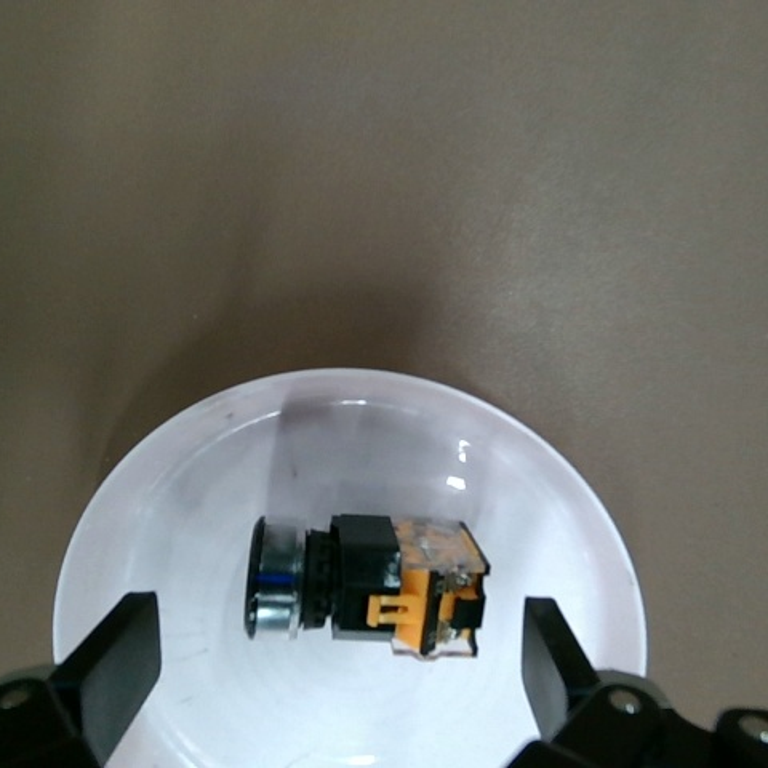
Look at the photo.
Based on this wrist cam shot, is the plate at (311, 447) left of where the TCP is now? Yes.
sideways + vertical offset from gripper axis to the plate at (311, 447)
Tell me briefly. You'd move 1.3 centimeters left and 3.7 centimeters up.
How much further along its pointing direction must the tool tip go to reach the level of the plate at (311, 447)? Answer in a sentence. Ignoring sideways offset, the plate at (311, 447) is ahead of the fingertips along the approach axis by 3.5 centimeters.
